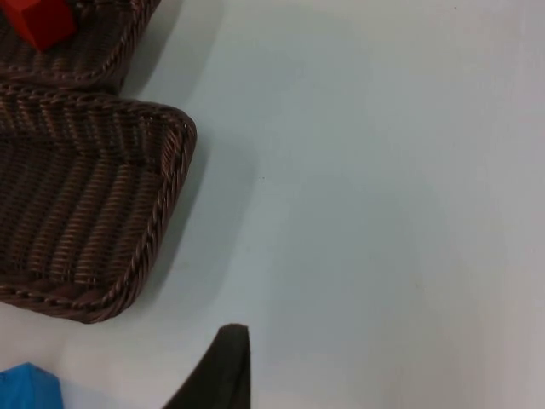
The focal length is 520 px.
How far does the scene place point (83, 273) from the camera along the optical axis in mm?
425

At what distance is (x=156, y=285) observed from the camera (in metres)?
0.432

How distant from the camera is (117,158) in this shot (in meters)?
0.481

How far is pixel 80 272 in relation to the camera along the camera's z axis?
42.5 centimetres

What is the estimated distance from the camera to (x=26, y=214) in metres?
0.457

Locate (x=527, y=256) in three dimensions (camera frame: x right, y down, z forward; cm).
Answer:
(20.8, 3.0, 42.5)

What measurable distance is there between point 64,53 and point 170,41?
0.362 feet

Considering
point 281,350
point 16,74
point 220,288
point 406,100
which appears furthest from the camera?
point 406,100

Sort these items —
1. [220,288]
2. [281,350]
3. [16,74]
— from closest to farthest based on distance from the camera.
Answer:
1. [281,350]
2. [220,288]
3. [16,74]

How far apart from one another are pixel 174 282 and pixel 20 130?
0.702 feet

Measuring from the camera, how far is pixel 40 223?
1.483ft

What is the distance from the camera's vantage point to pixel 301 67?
539mm

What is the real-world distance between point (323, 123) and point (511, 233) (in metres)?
0.194

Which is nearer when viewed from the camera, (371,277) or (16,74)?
(371,277)

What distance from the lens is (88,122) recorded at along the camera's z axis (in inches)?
18.21

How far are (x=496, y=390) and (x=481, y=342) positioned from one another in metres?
0.035

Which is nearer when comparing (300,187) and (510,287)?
(510,287)

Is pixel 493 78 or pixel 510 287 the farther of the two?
pixel 493 78

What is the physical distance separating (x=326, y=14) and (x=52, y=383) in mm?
452

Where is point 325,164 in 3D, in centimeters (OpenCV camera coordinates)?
(5.0, -5.0, 47.9)

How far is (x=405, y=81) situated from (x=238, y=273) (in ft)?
0.853

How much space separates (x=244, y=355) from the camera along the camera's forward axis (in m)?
0.099

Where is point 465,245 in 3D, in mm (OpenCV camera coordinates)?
(160, 22, 432)
